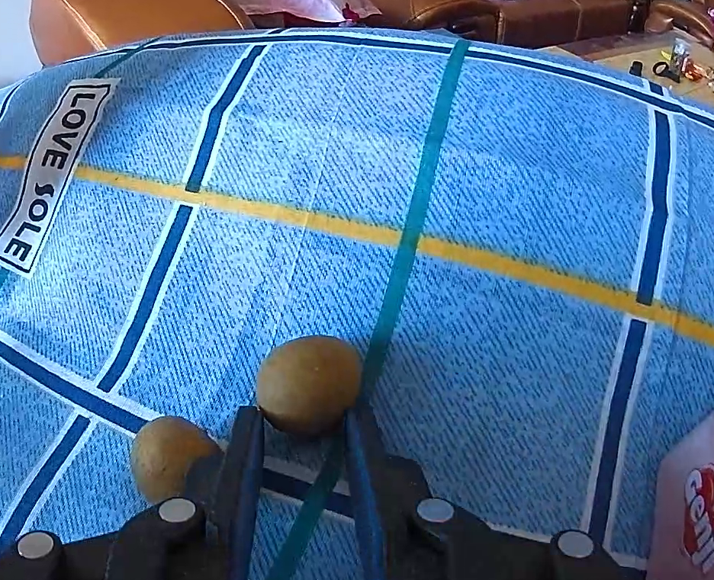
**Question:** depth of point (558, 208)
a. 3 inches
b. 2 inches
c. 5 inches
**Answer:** c.

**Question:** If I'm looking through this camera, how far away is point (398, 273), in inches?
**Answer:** 6 inches.

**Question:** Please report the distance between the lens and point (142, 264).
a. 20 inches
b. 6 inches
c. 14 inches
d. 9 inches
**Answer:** b.

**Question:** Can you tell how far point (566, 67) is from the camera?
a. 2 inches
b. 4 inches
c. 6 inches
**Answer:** c.

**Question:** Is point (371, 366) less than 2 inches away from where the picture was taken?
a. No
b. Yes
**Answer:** a.

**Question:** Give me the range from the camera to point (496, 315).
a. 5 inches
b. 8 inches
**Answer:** a.

